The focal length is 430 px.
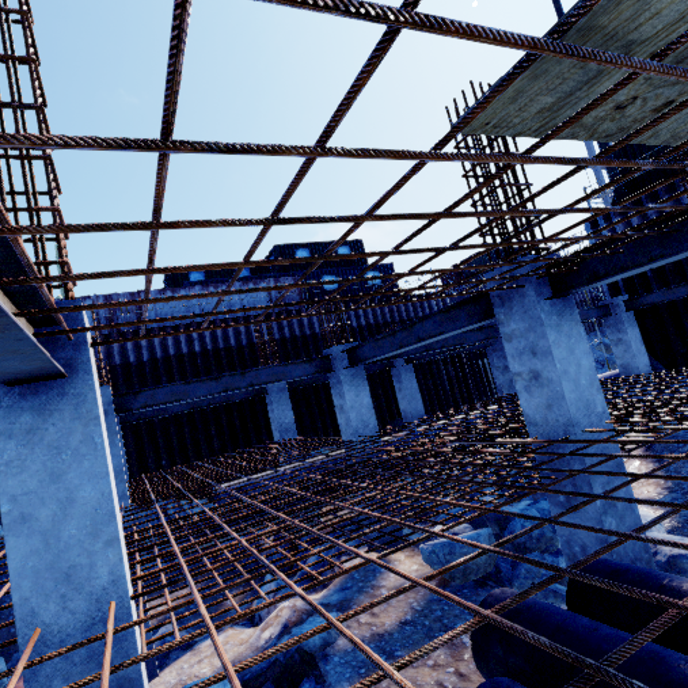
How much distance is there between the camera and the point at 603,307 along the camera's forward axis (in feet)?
46.6

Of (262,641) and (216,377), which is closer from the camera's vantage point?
(262,641)

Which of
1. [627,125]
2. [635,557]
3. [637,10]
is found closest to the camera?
[637,10]

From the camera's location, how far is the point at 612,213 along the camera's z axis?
16.2 meters

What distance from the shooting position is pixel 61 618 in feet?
8.16

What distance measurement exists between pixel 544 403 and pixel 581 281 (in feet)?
4.53

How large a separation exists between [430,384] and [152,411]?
14117 mm

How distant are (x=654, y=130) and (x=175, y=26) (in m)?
2.35

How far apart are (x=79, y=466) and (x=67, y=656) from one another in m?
1.09

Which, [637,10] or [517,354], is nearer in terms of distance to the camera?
[637,10]

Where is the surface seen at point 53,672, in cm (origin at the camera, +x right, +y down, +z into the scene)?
(-170, 192, 242)

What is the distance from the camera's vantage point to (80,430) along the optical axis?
2724 millimetres

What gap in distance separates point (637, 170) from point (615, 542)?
6.03 ft

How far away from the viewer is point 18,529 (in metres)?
2.48

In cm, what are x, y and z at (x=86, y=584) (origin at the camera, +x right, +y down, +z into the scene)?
(-160, 149, 258)

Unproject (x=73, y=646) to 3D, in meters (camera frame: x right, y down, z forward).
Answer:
(-1.44, 1.61, 2.20)

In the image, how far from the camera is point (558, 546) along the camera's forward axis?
742cm

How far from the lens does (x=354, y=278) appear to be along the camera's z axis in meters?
2.92

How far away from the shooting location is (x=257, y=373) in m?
8.74

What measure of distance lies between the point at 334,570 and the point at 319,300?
24.8ft

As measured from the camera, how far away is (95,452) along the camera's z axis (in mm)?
2738

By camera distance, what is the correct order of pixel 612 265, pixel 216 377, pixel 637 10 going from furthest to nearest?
pixel 216 377 > pixel 612 265 > pixel 637 10

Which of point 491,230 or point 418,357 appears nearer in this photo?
point 491,230
